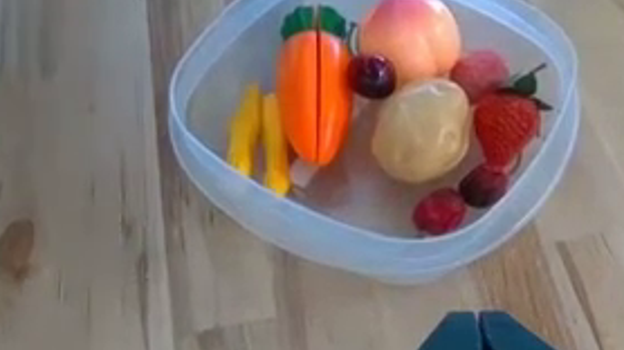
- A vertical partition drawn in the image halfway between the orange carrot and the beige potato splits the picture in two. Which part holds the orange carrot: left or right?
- Left
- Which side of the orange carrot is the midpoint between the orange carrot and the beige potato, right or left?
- Right
